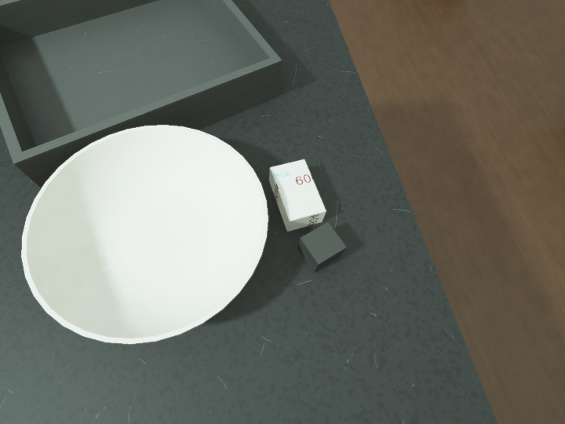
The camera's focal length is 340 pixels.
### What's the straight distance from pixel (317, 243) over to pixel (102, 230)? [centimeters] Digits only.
18

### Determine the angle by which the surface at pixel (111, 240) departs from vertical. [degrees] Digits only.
86

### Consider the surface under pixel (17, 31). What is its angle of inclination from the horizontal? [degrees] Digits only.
90

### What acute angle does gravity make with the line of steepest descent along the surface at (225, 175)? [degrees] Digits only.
41

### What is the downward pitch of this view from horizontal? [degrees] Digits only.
64

